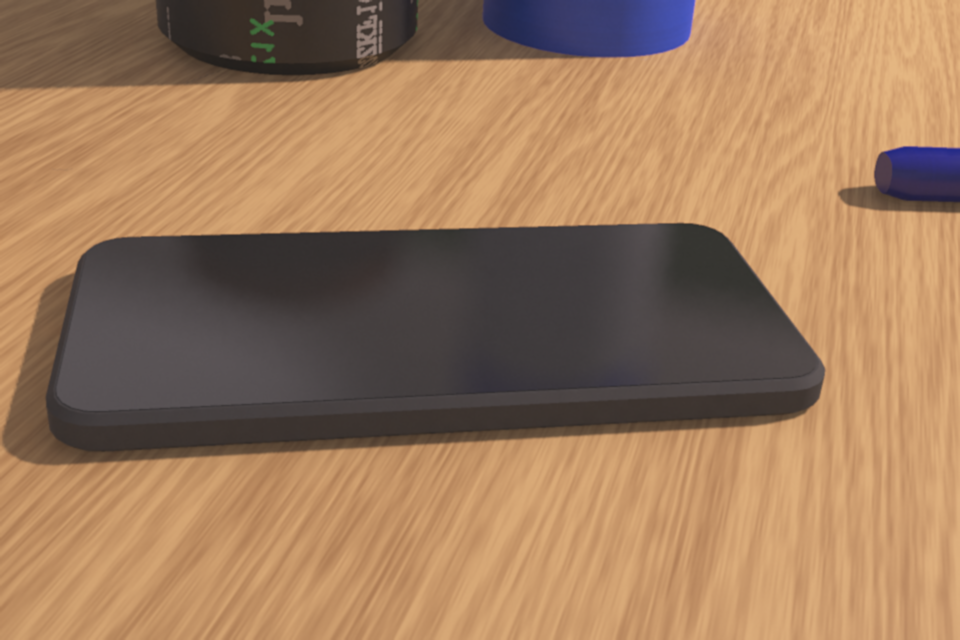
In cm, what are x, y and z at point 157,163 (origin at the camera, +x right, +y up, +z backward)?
(-8.4, 4.1, -31.8)

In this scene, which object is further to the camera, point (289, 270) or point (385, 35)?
point (385, 35)

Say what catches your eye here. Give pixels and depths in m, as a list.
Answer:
- phone (417, 335): 0.235 m

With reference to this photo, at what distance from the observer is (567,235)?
0.905 ft

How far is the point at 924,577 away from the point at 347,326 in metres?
0.112

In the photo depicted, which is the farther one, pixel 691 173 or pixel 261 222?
pixel 691 173

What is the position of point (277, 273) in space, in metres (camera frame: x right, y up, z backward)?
(-0.042, 0.010, -0.253)

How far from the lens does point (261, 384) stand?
0.713 feet

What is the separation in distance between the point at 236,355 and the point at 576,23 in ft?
0.739

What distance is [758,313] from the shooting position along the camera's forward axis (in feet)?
0.819

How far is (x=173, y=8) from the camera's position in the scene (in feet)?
1.240

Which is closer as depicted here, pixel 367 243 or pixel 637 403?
pixel 637 403

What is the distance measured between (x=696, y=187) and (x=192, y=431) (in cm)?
16.5

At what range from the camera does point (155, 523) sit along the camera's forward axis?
19.6 centimetres

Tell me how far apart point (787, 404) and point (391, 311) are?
78mm

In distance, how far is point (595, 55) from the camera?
41.3 centimetres

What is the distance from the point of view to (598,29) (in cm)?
40.8

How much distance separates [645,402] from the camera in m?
0.224
